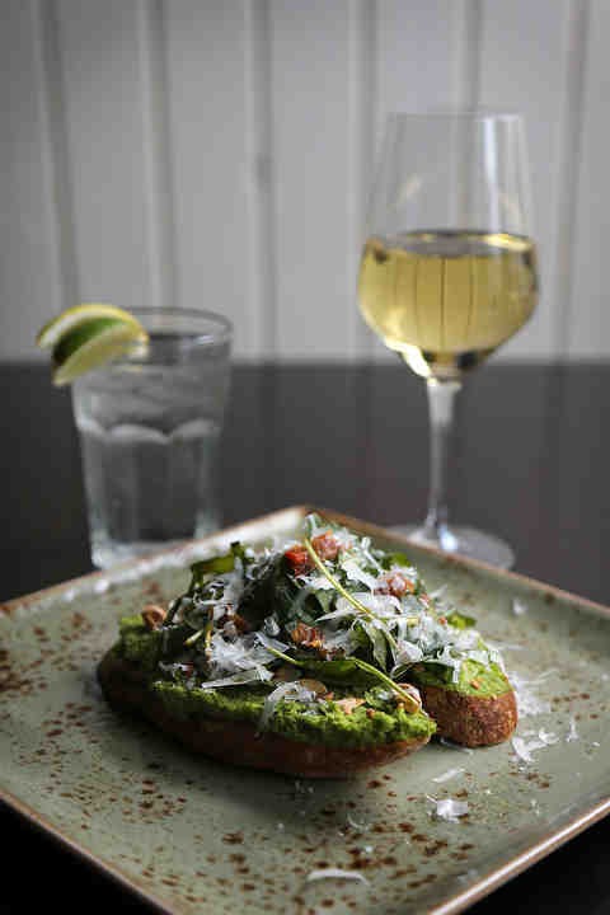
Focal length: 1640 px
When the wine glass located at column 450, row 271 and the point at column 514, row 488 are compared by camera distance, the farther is the point at column 514, row 488.
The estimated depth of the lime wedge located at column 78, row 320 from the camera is 80 cm.
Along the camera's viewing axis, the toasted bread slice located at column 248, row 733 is 62 cm out.
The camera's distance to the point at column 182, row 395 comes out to 84 cm.
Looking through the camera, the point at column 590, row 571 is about 84 cm away.
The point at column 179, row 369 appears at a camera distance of 83 cm.
